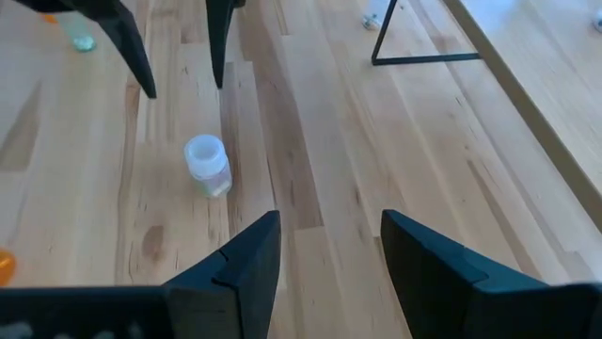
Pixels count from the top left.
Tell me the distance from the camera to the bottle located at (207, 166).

Roughly 24.8 centimeters.

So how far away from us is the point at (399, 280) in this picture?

The point at (399, 280) sits about 9.0 centimeters away.

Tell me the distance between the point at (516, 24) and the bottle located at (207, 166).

Estimated: 26.8 centimeters.

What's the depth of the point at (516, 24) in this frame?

Roughly 23.4 centimeters from the viewpoint.

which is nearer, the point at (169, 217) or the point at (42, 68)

The point at (169, 217), by the look of it.

